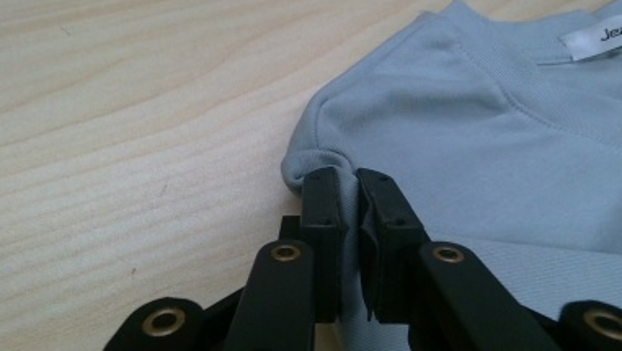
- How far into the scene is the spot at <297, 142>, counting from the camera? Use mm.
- Its depth is about 108 mm.
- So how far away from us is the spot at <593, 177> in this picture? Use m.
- Maybe 0.118 m.
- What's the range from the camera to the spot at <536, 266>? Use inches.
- Roughly 3.8 in.
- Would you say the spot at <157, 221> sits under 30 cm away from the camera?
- yes
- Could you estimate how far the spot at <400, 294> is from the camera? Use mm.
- The depth is 78 mm.
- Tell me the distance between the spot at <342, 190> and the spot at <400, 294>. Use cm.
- ~3.3 cm
